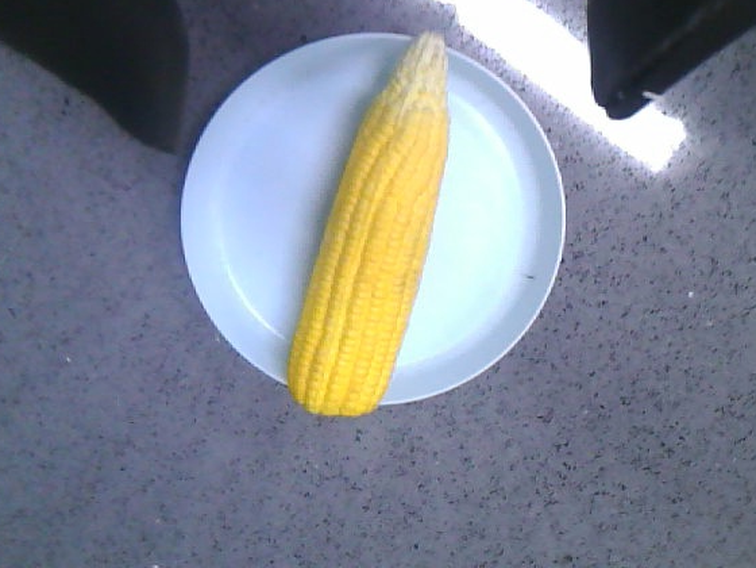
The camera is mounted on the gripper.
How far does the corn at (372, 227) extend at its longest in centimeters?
17.9 centimetres
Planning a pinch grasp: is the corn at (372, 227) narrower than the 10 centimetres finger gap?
yes
